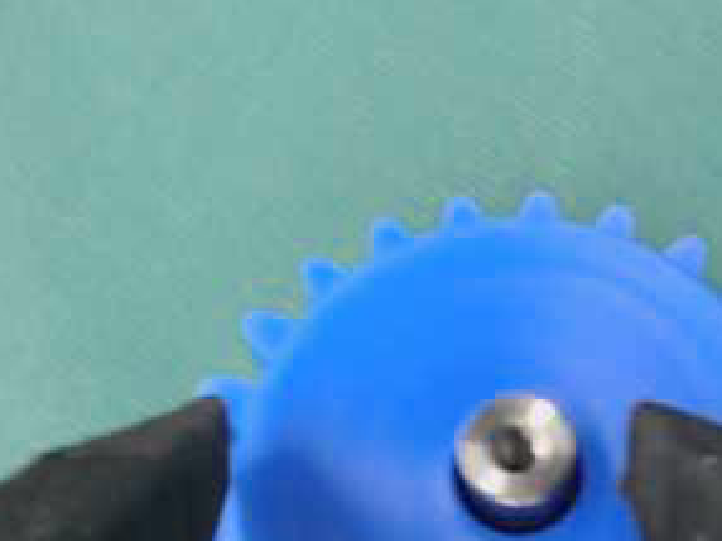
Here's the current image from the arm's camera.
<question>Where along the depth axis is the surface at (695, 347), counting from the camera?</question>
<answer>0.179 meters</answer>
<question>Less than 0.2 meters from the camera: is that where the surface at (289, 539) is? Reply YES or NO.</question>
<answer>YES</answer>
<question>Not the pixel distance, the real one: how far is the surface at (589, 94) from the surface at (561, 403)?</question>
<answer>0.074 meters</answer>
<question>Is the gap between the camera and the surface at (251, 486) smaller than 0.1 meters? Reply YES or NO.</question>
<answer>NO</answer>
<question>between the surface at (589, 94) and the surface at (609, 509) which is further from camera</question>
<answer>The surface at (589, 94)</answer>
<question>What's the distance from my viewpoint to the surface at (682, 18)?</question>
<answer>0.243 meters</answer>
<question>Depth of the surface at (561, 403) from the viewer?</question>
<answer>0.177 meters</answer>
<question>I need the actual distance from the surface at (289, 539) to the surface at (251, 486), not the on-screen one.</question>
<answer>0.007 meters</answer>
